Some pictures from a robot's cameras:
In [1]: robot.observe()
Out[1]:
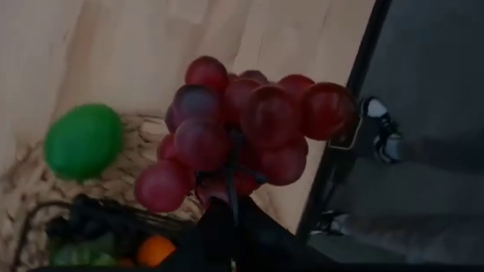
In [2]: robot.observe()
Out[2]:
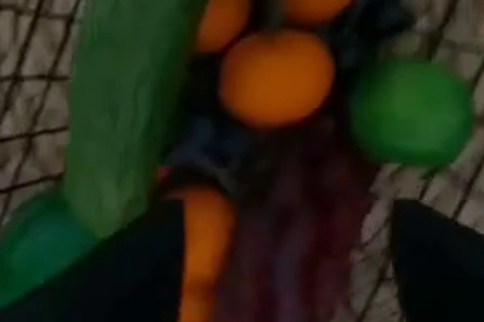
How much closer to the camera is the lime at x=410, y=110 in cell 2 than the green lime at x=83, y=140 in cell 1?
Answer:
42 mm.
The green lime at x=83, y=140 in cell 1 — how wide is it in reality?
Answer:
Roughly 82 mm.
